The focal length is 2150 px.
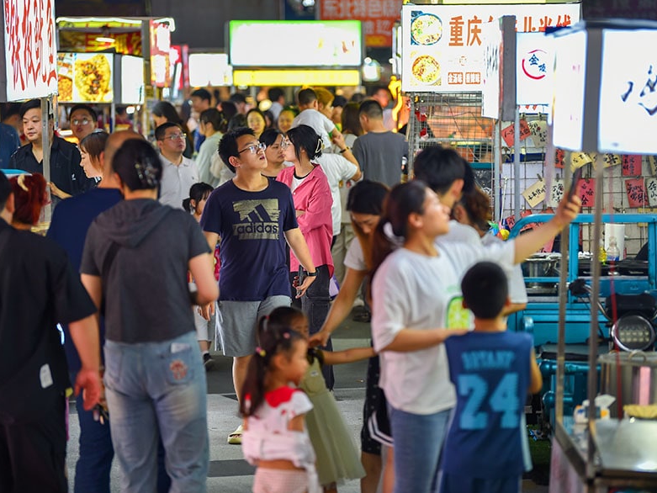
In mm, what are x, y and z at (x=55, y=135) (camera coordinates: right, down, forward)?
(-2266, -924, 17767)

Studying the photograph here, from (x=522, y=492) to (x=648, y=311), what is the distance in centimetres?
118

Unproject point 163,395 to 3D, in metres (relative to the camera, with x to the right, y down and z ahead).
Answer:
(-0.68, 0.61, 8.81)

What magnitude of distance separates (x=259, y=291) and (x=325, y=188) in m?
2.69

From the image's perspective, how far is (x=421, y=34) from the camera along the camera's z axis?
18.4 meters

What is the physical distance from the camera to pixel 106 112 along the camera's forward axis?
40692mm

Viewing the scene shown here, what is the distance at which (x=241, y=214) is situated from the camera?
12.5 m

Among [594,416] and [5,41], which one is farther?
[5,41]

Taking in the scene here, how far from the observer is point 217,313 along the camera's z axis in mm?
12821

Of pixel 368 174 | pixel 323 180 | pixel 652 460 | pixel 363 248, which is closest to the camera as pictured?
pixel 652 460

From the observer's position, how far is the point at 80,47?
37017 millimetres

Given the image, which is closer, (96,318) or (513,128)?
(96,318)

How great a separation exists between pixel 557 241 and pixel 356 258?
6875 millimetres

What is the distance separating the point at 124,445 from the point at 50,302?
67cm

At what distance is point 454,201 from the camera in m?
9.07

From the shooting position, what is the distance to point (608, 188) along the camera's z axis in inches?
659

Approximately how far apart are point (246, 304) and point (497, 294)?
4948 mm

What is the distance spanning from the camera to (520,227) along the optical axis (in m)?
13.0

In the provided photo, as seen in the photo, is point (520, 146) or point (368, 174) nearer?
point (520, 146)

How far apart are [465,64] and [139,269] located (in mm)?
9947

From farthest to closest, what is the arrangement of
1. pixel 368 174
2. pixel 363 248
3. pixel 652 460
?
pixel 368 174 → pixel 363 248 → pixel 652 460

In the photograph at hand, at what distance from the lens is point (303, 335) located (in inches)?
349

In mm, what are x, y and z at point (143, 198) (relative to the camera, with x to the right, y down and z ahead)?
(-773, -202, 8960)
